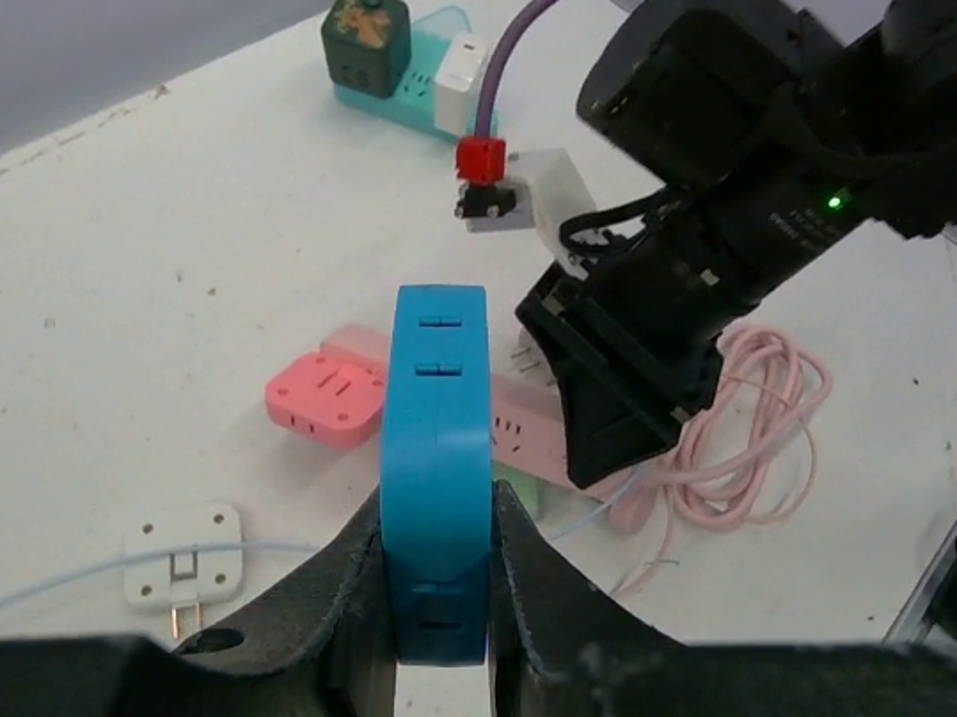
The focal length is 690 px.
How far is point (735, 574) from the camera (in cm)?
45.4
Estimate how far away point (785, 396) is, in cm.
52.4
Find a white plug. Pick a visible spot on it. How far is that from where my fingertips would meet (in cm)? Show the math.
Where the fingertips would meet: at (448, 489), depth ≈ 14.8 cm
White plug: at (458, 77), depth ≈ 52.4 cm
Ahead = object depth − fingertip depth = 52.4 − 14.8 = 37.6 cm
Right of the fingertips ≈ -1.3 cm
Down from the fingertips ≈ -25.1 cm
Total distance = √(ahead² + right² + down²) = √(37.6² + (-1.3)² + (-25.1)²) = 45.2 cm
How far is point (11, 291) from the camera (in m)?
0.480
